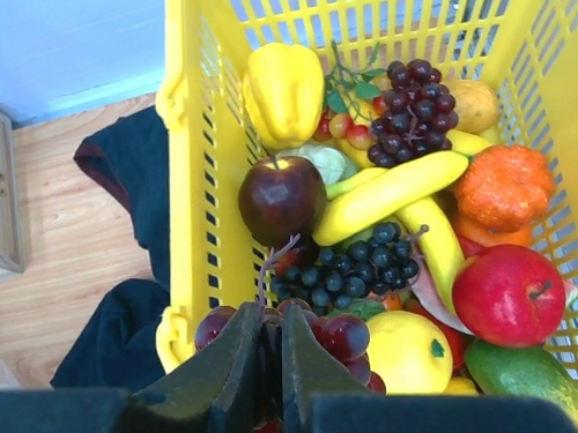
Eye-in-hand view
1. Should the hand be moved left or right to match up with the lemon seen at <408, 351>? Format: JSON
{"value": "right"}
2. How far in the gripper's pointing direction does the lemon seen at <408, 351> lie beyond the fingertips? In cm, please. Format: JSON
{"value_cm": 8.7}
3. How far must you still advance to be level with the yellow basket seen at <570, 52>? In cm, please. Format: JSON
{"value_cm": 26.6}
